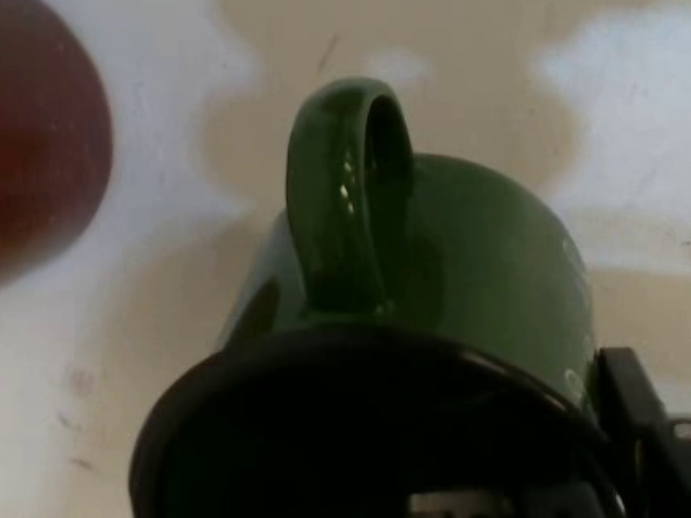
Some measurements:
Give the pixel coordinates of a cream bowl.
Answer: I don't see the cream bowl anywhere in the frame.
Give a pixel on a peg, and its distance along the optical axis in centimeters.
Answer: I can't see the peg here.
